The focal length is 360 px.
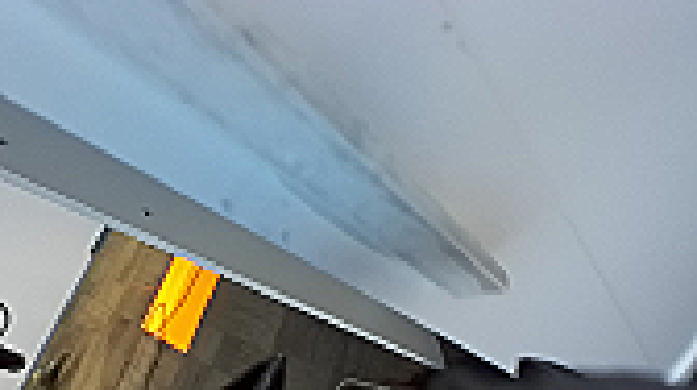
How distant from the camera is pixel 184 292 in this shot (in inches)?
83.72

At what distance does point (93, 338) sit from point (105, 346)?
29.2cm

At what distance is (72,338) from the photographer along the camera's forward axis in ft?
9.229

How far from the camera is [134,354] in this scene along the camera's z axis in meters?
2.122

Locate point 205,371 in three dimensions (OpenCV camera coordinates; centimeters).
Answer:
(-61.7, 80.1, 166.8)

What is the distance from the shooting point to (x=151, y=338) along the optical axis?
2104mm

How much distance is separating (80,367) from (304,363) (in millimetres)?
2051

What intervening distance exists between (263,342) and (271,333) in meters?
0.050

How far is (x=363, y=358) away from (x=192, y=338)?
106.6 cm

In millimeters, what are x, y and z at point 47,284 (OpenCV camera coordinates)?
(-1481, 438, 1827)

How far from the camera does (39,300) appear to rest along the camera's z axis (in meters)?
1.761

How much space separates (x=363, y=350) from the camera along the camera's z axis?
1.234 m

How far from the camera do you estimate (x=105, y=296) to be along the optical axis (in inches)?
112.16

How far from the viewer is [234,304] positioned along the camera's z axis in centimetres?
179.7

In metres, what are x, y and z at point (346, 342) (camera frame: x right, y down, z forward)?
(0.027, 0.514, 1.289)

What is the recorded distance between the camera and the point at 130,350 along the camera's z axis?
2181mm

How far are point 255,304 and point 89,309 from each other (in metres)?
2.078
